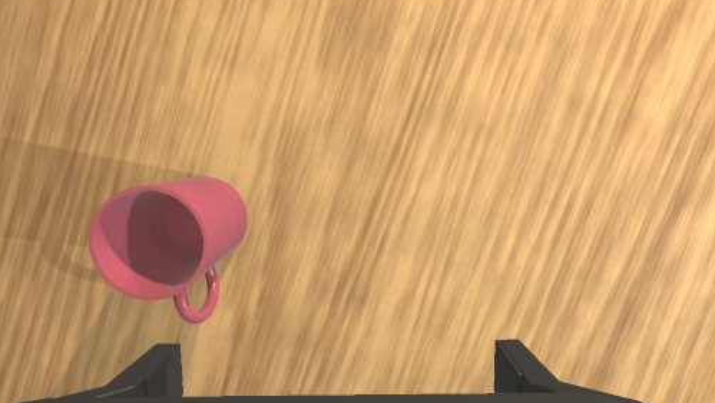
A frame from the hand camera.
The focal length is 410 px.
depth of the mug at x=168, y=240
Give it in cm. -> around 38.6 cm
Roughly how far is point x=125, y=83 from the mug at x=168, y=240 in the actual scene? Give it in cm. -> around 14.9 cm
Q: distance between point x=384, y=257 and point x=555, y=245? Give it in cm. -> around 17.1 cm
I need the actual distance from point x=601, y=198 to point x=231, y=167, not the on-screen one. Give it in cm. -> around 36.2 cm
Find the depth of point x=125, y=83. Give it in cm. -> around 37.8 cm
